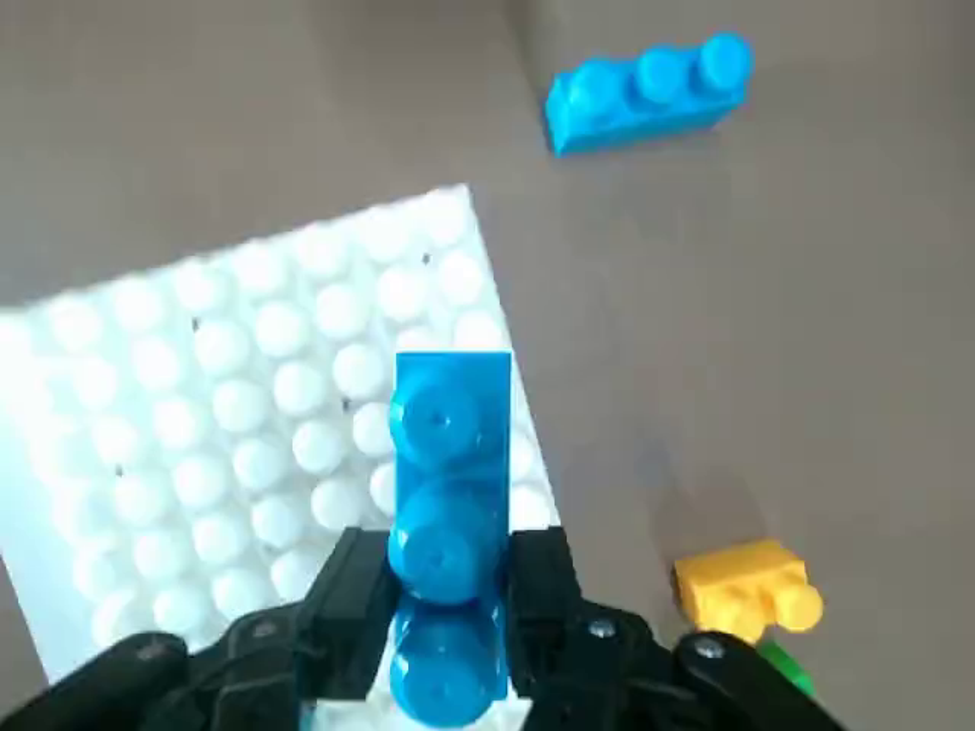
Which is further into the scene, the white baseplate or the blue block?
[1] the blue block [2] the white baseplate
2
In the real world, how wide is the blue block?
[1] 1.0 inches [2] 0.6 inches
1
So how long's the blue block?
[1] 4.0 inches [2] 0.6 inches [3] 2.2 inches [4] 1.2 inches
3
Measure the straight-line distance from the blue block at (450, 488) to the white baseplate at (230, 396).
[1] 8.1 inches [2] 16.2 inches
1
